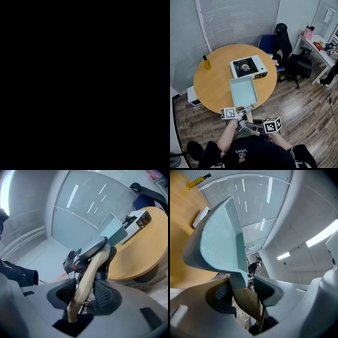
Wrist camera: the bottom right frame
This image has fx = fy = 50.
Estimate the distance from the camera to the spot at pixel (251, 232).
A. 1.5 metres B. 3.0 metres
A. 1.5 metres
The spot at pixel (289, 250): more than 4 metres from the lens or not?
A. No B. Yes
A. No
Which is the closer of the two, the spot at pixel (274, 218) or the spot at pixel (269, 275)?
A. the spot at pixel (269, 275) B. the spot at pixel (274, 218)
B. the spot at pixel (274, 218)
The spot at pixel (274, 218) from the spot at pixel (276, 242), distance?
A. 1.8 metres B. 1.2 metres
A. 1.8 metres
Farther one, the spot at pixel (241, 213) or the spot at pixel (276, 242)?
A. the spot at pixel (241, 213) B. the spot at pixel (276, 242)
B. the spot at pixel (276, 242)
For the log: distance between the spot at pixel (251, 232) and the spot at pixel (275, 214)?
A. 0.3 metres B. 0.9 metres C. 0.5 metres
B. 0.9 metres
